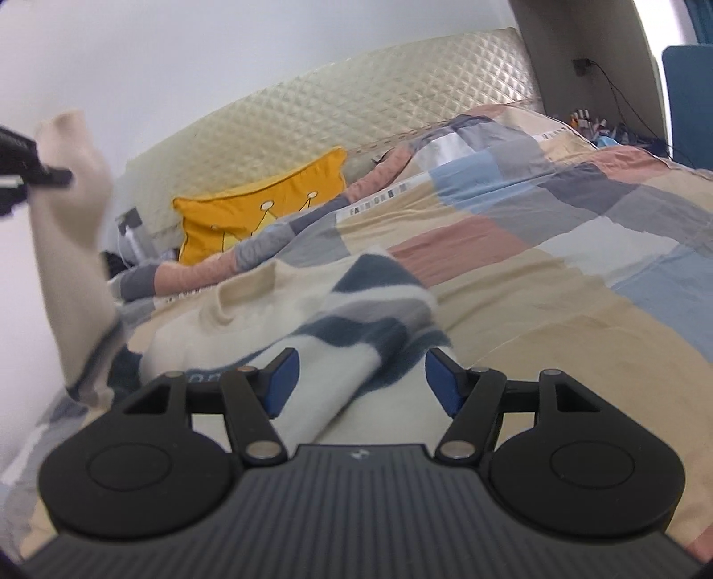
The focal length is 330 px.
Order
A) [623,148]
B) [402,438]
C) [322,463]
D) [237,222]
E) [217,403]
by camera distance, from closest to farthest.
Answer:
[322,463] → [217,403] → [402,438] → [623,148] → [237,222]

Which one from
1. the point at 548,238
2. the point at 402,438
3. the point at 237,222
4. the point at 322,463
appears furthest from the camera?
the point at 237,222

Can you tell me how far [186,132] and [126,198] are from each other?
46.8 centimetres

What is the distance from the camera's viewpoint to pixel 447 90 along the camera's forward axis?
111.3 cm

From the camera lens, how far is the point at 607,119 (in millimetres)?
1151

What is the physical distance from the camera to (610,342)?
234 millimetres

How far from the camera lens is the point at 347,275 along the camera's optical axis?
45.6cm

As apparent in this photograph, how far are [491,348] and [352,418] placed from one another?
0.145m

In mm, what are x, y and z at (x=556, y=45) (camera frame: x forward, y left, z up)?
(1075, -913, 1081)

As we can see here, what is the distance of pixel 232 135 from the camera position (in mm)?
1108

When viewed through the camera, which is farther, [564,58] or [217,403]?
[564,58]

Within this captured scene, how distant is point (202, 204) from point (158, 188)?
0.301 m

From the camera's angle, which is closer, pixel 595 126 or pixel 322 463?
pixel 322 463

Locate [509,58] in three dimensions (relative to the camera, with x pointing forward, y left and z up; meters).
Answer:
(1.075, -0.617, 0.912)

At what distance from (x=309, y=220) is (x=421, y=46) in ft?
2.835

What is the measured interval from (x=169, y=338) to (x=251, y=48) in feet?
3.897

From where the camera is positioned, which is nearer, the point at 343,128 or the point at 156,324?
the point at 156,324

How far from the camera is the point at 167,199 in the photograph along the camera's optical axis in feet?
3.806

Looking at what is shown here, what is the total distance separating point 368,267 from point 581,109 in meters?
1.522

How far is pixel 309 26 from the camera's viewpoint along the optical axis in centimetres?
106.0

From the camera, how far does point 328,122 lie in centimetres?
112.2

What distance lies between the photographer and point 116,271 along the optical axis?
119.8 centimetres

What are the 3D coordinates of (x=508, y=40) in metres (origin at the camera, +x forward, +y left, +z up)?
(1.053, -0.622, 1.003)
